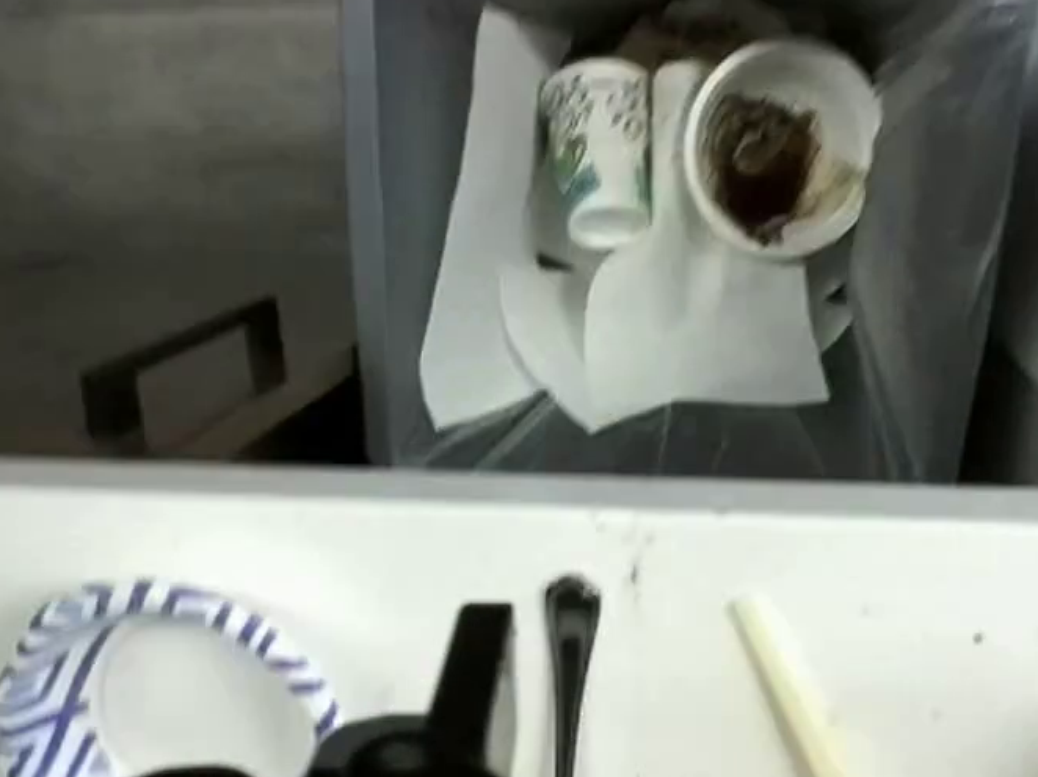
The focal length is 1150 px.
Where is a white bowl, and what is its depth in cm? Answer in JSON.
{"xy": [787, 71], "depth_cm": 86.0}
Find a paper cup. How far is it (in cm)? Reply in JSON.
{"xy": [599, 90], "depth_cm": 84.0}
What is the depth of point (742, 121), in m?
0.889
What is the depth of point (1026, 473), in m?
0.668
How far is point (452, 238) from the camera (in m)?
0.795
